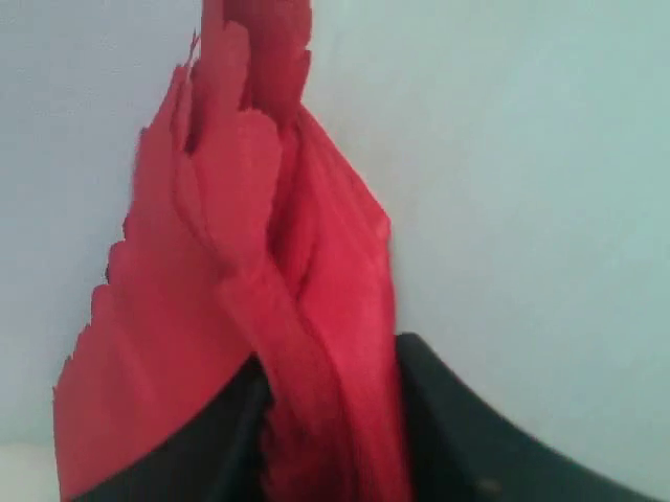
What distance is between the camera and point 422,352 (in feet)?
0.346

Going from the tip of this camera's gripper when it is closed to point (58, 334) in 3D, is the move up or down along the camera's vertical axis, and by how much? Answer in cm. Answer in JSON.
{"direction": "down", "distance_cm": 3.1}

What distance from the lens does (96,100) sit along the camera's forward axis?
237mm

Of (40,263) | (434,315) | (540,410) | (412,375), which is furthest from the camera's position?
(40,263)

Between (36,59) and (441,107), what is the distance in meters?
0.169

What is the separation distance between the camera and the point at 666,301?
0.104 meters

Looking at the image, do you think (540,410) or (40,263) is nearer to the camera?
(540,410)

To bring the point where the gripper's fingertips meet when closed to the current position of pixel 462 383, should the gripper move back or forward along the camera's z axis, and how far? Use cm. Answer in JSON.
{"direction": "back", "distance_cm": 2.8}

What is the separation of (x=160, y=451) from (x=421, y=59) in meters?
0.134

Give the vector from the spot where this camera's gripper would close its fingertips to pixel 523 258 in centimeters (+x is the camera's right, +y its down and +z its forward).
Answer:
(4.6, -2.7, 0.8)

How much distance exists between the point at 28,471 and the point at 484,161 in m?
0.362

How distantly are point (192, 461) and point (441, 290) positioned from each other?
0.090 m

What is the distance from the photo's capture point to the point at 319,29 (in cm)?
20.4

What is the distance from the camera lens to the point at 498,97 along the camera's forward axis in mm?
140

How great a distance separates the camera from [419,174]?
0.513 feet

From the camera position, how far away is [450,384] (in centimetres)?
9.1

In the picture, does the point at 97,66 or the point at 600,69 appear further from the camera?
the point at 97,66

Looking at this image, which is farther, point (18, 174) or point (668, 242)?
point (18, 174)

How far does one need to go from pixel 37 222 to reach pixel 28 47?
0.304 ft

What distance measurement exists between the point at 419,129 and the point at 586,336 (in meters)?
0.076

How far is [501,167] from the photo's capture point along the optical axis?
13.6 cm

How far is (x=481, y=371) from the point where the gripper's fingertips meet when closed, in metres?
0.038

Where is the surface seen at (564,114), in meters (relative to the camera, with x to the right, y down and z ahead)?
(0.055, -0.027, 0.123)

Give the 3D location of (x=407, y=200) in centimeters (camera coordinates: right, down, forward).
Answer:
(2.3, -0.9, 15.8)

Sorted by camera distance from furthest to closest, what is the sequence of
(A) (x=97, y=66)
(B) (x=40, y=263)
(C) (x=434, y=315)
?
(B) (x=40, y=263)
(A) (x=97, y=66)
(C) (x=434, y=315)

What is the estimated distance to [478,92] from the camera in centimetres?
14.5

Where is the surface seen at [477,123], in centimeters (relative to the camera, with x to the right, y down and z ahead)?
(4.0, -3.0, 14.4)
